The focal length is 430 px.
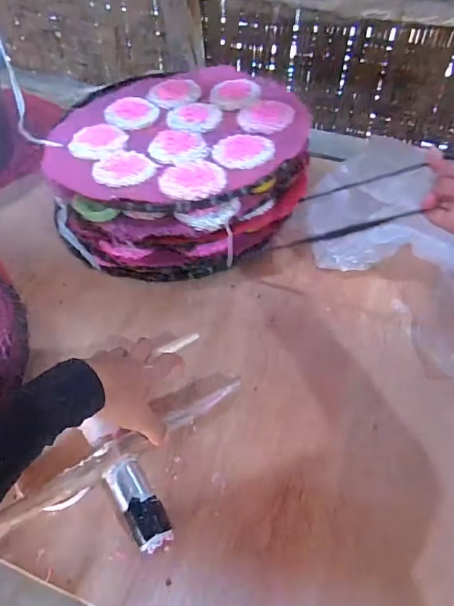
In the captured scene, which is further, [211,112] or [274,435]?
[211,112]

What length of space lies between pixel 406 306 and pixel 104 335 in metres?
0.411

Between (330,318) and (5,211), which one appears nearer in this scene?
(330,318)

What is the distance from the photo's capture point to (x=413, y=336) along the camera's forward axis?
56.2cm

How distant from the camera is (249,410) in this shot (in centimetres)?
49.9

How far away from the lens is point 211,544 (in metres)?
0.420

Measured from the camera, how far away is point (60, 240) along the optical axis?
0.664 meters

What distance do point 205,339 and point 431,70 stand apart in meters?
0.657

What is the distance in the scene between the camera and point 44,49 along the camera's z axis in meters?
1.040

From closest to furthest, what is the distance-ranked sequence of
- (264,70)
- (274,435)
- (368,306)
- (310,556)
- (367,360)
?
(310,556)
(274,435)
(367,360)
(368,306)
(264,70)

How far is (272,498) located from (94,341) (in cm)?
28.9

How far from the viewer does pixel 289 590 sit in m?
0.401

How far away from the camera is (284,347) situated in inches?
21.86

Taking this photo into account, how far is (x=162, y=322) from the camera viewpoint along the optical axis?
577 mm

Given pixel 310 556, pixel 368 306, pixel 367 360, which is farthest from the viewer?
pixel 368 306

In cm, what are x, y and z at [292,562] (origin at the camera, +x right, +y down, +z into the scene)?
(6.3, 25.2, 41.4)

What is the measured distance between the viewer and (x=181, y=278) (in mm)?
602

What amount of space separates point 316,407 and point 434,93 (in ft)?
2.145

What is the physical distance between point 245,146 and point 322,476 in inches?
16.51

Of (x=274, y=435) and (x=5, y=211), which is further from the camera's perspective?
(x=5, y=211)

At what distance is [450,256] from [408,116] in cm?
42.2

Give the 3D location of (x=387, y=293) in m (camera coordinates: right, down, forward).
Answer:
(0.228, -0.013, 0.604)

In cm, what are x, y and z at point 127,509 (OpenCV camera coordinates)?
(-9.5, 19.5, 40.4)
